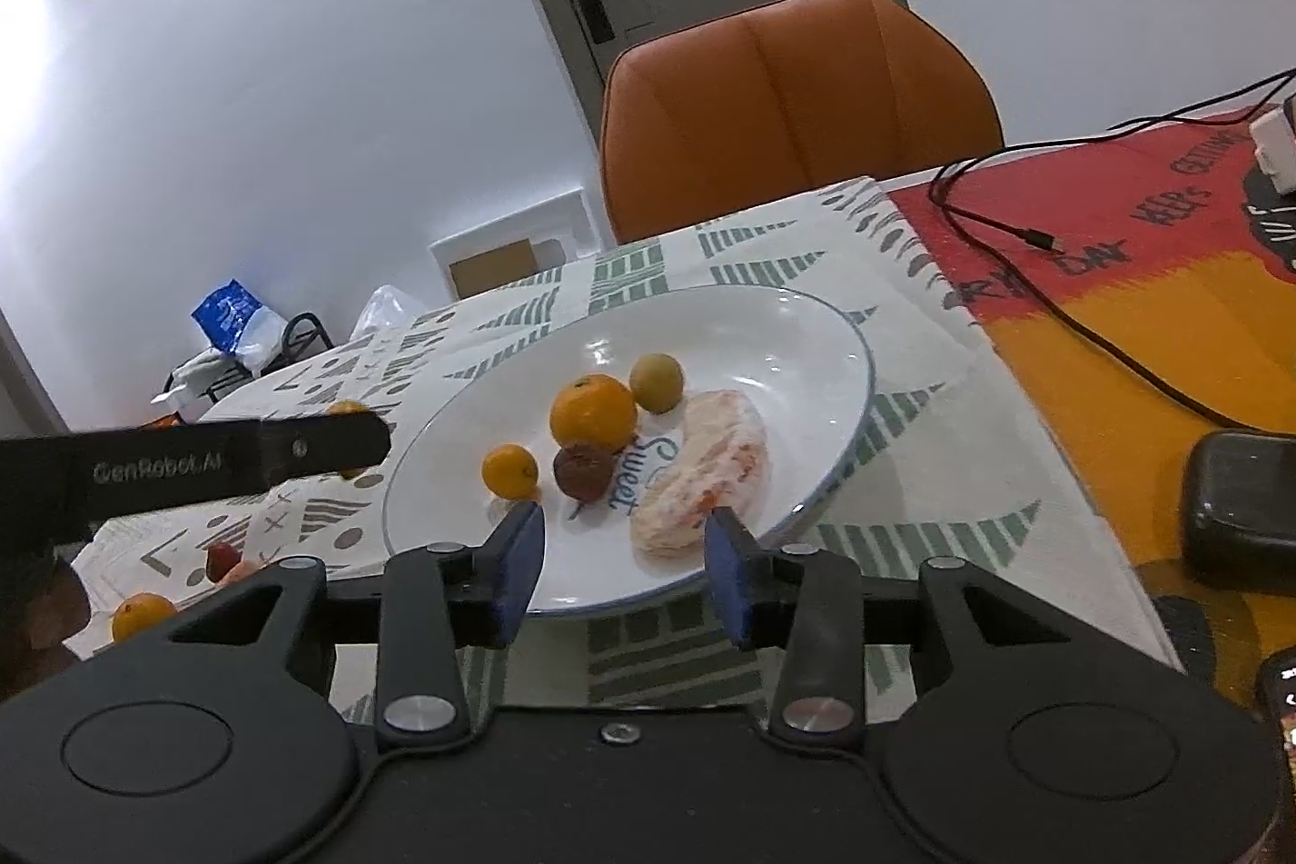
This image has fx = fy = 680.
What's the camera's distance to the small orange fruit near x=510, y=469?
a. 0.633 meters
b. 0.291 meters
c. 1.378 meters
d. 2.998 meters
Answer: b
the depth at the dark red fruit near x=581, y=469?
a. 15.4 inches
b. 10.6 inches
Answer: b
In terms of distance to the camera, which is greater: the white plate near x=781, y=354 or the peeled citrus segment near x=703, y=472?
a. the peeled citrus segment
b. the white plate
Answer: b
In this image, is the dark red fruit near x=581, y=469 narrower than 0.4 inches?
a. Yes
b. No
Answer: b
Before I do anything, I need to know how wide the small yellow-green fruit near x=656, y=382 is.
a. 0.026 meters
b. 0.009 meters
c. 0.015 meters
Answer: a
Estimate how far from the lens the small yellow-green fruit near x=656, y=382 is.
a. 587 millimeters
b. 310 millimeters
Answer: b
